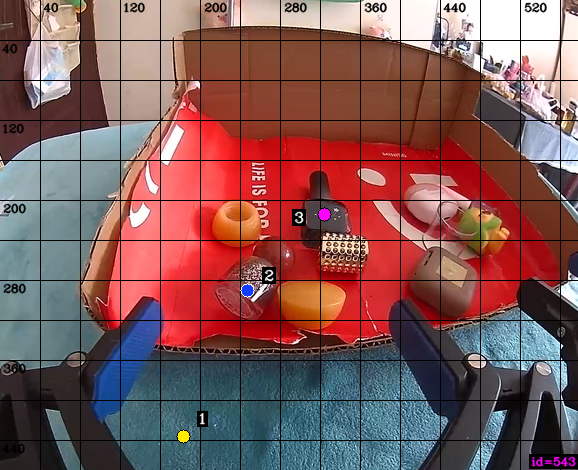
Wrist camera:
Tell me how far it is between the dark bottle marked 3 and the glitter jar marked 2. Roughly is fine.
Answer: 8 centimeters
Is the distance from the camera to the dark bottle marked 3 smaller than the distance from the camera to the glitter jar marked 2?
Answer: no
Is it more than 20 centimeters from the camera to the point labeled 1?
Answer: no
